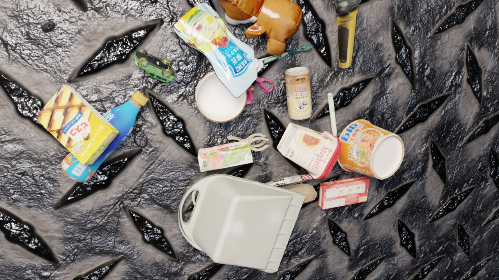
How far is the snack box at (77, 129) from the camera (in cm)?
69.0
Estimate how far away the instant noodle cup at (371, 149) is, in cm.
94.1
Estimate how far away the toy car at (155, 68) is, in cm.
72.9
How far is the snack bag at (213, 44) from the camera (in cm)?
73.2
